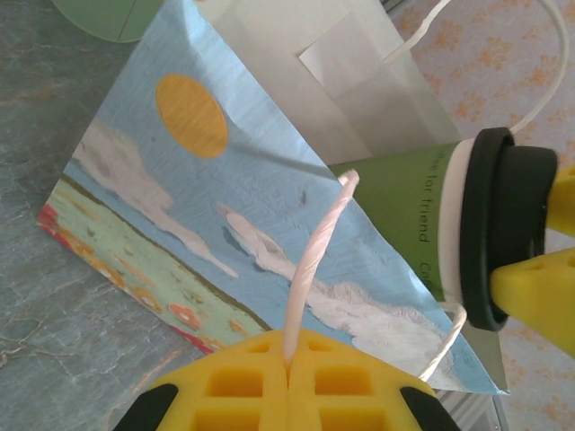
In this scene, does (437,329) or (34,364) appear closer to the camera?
(437,329)

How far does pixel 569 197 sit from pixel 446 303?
0.083m

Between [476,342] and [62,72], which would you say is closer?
[476,342]

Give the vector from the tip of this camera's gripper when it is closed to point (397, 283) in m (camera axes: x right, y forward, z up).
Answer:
(0.041, 0.037, 0.010)

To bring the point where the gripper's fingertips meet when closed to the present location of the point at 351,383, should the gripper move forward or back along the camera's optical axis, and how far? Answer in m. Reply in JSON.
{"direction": "back", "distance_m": 0.022}

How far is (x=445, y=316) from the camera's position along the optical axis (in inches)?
5.18

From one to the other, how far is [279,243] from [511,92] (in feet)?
2.092

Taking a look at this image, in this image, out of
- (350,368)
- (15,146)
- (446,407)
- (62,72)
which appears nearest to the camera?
(350,368)

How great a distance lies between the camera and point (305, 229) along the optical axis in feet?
0.442

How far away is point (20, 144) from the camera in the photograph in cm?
29.5

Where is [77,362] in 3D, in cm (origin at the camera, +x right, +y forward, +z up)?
(-17.0, 28.9, -12.1)

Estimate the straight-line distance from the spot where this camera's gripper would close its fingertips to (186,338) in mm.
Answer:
280

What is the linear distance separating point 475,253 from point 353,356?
0.076 meters

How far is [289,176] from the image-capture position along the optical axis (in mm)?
121

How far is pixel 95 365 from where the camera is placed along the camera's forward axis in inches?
11.70

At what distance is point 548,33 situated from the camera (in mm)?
550

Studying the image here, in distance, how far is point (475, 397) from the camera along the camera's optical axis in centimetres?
64.0

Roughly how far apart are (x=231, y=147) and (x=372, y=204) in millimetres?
70

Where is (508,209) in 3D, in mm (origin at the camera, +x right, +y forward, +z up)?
(80, 125, 2)

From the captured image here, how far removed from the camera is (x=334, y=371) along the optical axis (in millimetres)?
71

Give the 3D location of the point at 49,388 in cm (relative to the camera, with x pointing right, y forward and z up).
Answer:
(-18.3, 27.5, -13.5)

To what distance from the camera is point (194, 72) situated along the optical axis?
0.371ft

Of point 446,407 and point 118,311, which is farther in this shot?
point 446,407

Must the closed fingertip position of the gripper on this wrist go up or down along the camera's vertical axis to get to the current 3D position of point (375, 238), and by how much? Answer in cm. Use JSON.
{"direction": "up", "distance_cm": 2.7}

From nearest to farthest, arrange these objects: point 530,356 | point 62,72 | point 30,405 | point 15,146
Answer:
point 30,405 < point 15,146 < point 62,72 < point 530,356

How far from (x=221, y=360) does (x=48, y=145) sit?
12.50 inches

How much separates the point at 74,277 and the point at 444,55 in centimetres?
71.5
